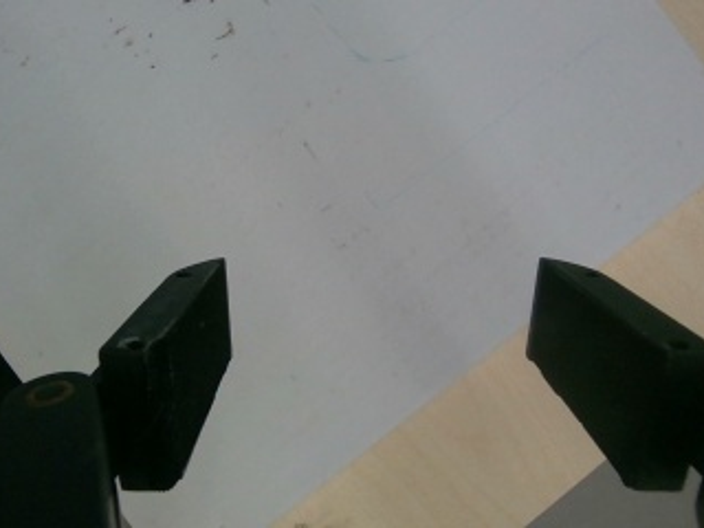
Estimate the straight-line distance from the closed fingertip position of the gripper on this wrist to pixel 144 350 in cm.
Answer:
5.8

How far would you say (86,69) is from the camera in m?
0.31

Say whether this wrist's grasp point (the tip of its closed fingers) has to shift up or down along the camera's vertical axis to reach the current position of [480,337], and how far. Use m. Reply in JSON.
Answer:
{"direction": "down", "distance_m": 0.043}

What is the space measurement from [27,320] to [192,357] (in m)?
0.28

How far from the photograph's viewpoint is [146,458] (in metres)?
0.07

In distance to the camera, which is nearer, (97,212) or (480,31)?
(97,212)

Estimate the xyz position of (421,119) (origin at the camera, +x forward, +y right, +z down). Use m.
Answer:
(0.324, 0.046, -0.097)

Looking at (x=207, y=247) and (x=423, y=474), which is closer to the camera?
(x=207, y=247)

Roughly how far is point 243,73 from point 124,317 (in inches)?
7.00

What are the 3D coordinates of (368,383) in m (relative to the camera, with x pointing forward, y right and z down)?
(0.315, 0.010, 0.079)

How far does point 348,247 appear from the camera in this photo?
1.038 feet

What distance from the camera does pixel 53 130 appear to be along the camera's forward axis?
0.30 metres

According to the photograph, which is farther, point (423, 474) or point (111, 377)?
point (423, 474)

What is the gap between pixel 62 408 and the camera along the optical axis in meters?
0.06

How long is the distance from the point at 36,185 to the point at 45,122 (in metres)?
0.04

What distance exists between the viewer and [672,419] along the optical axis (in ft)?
0.23

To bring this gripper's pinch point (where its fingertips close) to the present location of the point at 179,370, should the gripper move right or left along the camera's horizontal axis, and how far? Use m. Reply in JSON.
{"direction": "left", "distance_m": 0.033}

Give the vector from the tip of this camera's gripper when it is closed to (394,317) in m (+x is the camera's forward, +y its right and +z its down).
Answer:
(0.205, 0.023, 0.029)

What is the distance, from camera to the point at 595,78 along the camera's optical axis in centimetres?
33.7

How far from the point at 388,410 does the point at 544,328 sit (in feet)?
0.74

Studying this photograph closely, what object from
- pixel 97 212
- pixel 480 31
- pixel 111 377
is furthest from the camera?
pixel 480 31

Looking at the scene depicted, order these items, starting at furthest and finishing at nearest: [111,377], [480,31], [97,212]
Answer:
1. [480,31]
2. [97,212]
3. [111,377]

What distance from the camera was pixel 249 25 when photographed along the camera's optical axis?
0.32 meters

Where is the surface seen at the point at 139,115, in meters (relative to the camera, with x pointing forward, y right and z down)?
(0.308, -0.139, -0.097)

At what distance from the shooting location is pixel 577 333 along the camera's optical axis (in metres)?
0.09

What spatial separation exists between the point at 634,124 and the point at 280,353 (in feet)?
0.95

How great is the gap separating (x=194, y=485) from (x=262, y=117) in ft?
0.80
